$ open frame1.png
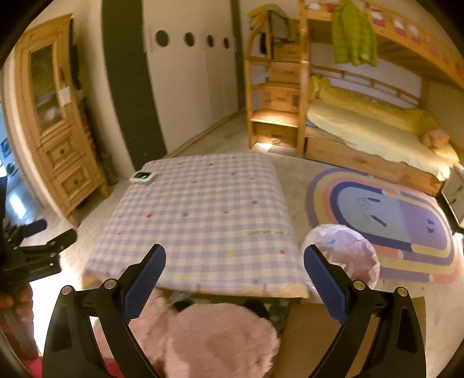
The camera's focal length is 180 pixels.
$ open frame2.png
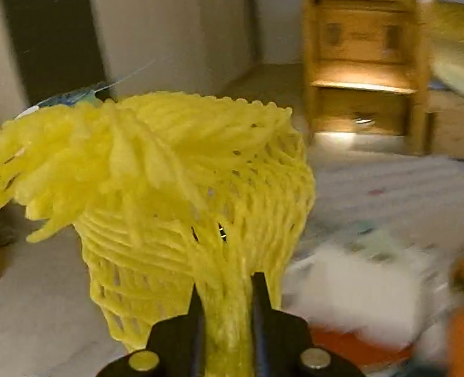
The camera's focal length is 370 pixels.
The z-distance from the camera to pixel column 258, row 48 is 106.5 inches.
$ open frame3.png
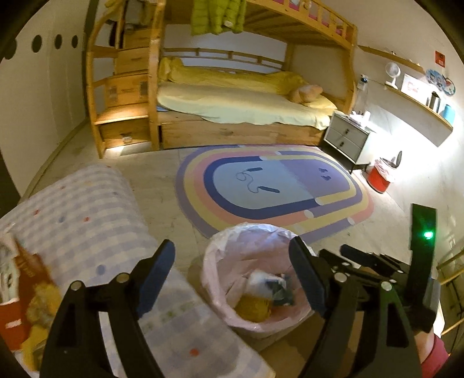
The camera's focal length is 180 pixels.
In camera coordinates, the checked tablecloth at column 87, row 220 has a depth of 8.0 inches.
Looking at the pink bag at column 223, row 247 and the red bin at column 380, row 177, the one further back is the red bin.
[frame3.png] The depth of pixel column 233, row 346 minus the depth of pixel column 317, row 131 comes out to -53.3 inches.
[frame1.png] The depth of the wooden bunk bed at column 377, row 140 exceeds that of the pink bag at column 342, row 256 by 17.4 inches.
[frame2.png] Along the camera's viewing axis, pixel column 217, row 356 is 3.9 inches out.
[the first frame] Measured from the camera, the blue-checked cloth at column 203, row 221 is 15.2 inches away.
